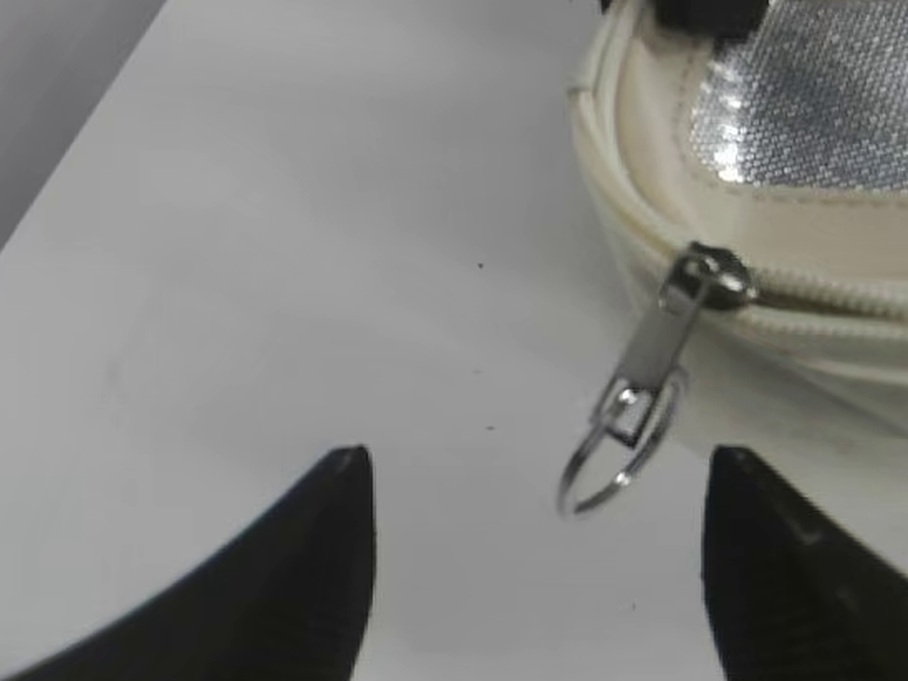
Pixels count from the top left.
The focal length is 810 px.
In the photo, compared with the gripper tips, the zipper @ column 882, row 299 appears higher.
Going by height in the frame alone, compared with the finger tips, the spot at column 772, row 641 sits lower.
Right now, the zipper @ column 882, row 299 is 0.057m from the gripper tips.
